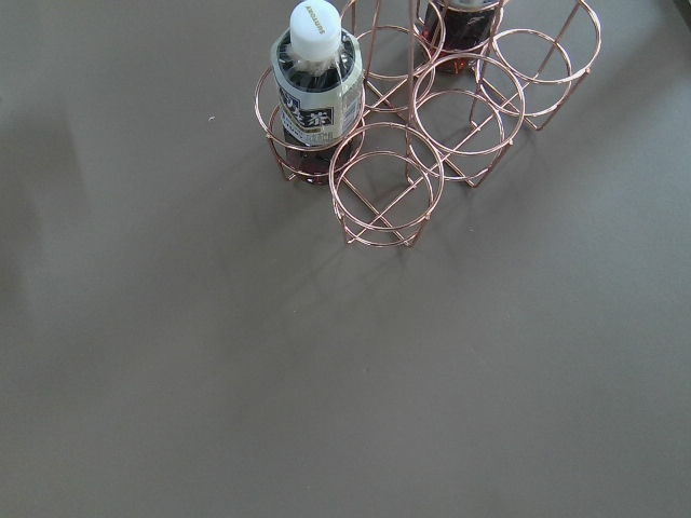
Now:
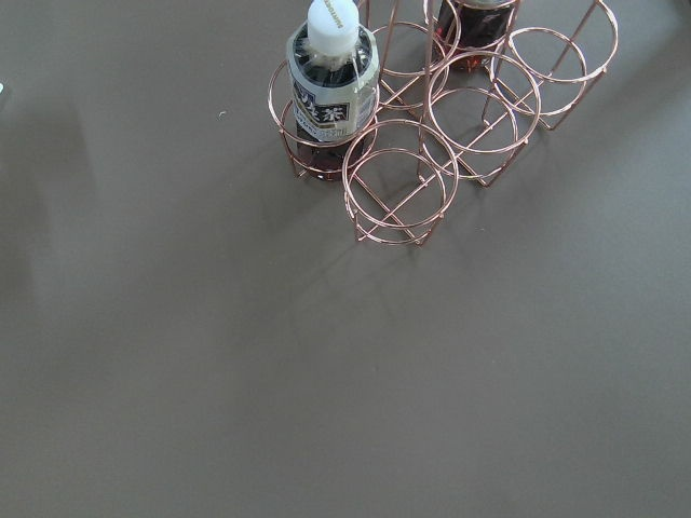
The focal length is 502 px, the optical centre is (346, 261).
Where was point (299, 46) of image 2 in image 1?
[283, 52]
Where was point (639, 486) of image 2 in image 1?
[630, 481]
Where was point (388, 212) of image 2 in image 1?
[377, 214]
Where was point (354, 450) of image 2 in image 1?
[347, 451]
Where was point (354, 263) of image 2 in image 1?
[344, 266]
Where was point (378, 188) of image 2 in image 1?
[367, 190]
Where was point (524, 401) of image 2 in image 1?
[515, 400]
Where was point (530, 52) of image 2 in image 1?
[516, 54]
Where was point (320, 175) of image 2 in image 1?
[309, 178]
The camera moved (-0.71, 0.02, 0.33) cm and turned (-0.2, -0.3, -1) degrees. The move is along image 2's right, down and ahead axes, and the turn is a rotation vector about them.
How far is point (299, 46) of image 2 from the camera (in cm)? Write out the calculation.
In image 1: (283, 52)
Lens distortion: small
Corrected for the turn = (283, 52) rotated by (0.2, 0.3, 1) degrees = (289, 49)
Shift in x = 289 - 299 = -10 px
Pixels from centre = 289 - 346 = -57 px
Depth = (focal length × move right - pixels from centre × move ahead) / shift = (502 × (-0.71) - (-57) × 0.33) / (-10) = (-356.42 - (-18.81)) / (-10) = -337.61 / (-10) = 33.8 cm
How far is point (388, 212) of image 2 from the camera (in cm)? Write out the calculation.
In image 1: (377, 214)
Lens distortion: small
Corrected for the turn = (377, 214) rotated by (0.2, 0.3, 1) degrees = (380, 213)
Shift in x = 380 - 388 = -8 px, too small to triangulate
Depth by eye ≈ 48.5 cm
